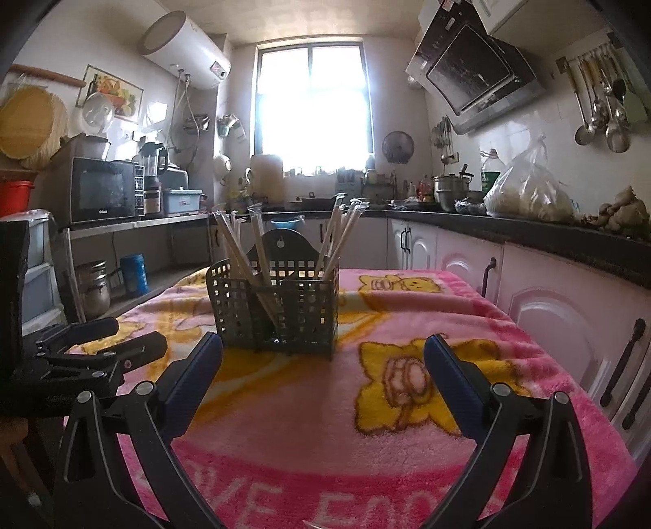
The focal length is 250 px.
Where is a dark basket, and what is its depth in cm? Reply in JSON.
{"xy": [308, 304], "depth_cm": 30.2}
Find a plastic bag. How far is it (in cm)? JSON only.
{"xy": [527, 191], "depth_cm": 42.4}
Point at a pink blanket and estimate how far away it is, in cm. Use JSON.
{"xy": [351, 440], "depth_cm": 18.0}
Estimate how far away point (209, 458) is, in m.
0.149
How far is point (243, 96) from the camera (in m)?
1.944
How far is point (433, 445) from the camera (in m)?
0.159
